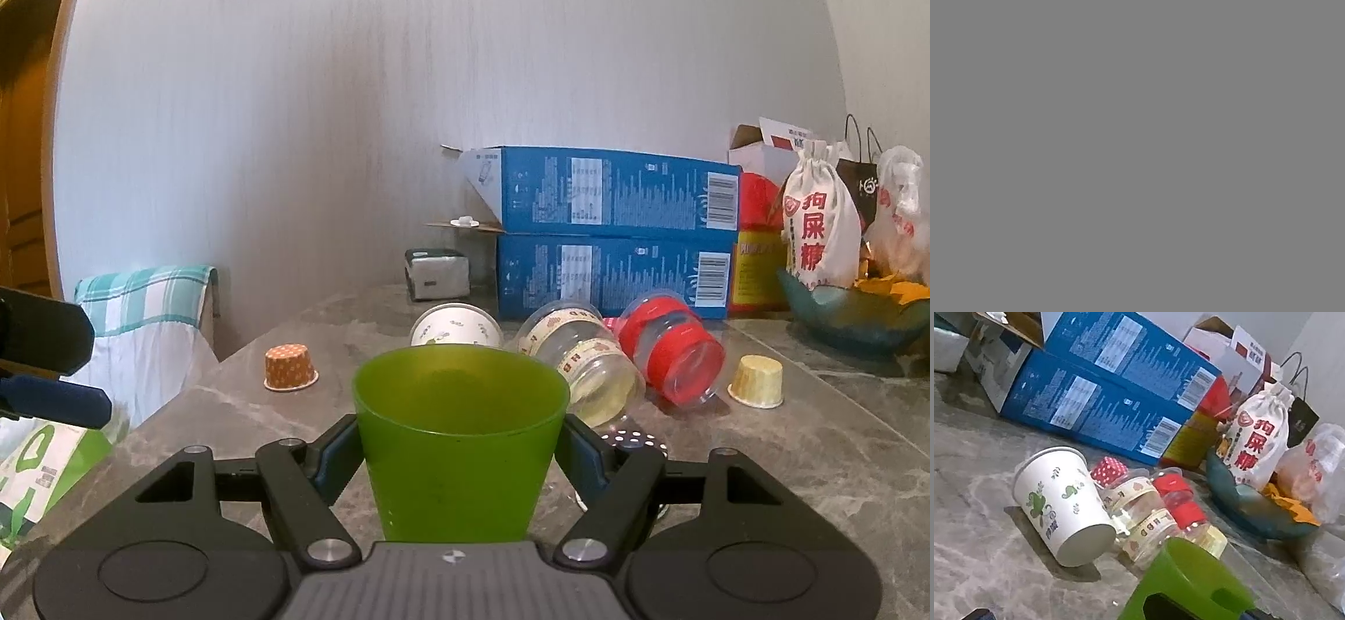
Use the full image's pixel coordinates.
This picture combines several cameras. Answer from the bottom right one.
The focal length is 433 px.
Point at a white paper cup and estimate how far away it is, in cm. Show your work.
Location: (1065, 506)
Edges: (1037, 453), (1088, 564)
Span in the image = √((1088 − 1037)² + (564 − 453)²) = 122 px
Real span ≈ 9.7 cm
Depth = focal length × real span / span in the image = 433 × 9.7 / 122 = 34.4 cm
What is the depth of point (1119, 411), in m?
0.62
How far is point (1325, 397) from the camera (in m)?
1.03
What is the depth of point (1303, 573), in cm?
69.6
